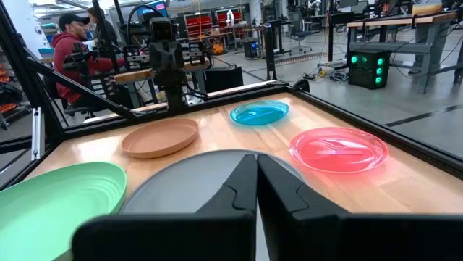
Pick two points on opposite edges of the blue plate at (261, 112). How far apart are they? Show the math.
True size ~ 15.5 cm
Opposite edges: (232, 118), (289, 107)
Size in the image = sqrt((289 - 232)**2 + (118 - 107)**2) = 58 px
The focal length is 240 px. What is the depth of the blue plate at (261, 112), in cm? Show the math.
Distance = focal length * true size / size in the image = 240 * 15.5 / 58 = 64.1 cm
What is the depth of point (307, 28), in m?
5.141
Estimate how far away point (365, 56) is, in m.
3.532
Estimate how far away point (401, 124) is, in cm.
241.1
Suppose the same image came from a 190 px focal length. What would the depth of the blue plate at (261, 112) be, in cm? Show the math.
Distance = focal length * true size / size in the image = 190 * 15.5 / 58 = 50.8 cm
